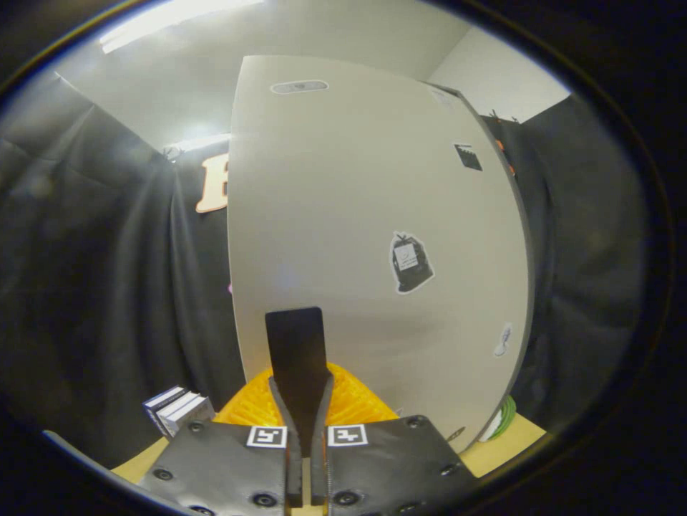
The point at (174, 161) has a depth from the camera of 865 millimetres.
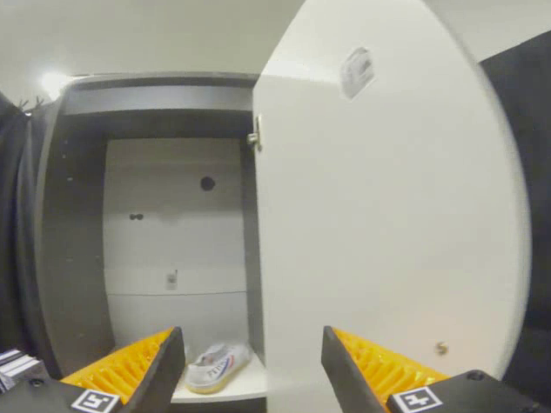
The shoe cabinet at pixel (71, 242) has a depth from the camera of 429 millimetres.
